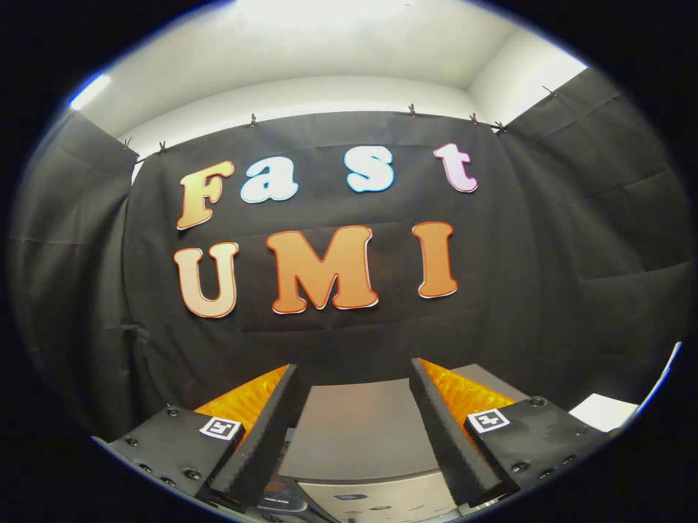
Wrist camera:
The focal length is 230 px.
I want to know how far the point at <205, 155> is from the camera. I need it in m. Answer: Around 0.859 m.
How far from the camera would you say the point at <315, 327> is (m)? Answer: Somewhere near 0.786 m.
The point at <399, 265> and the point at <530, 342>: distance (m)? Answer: Straight line: 0.809 m.
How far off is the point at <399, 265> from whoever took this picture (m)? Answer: It's roughly 0.825 m from the lens.
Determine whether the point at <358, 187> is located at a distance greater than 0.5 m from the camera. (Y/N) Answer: Y
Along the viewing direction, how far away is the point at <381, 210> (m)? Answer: The camera is 0.849 m from the point at <381, 210>.
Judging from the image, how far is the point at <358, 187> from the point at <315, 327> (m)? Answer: Looks like 0.614 m.
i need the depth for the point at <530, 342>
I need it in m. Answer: It's about 0.795 m away.
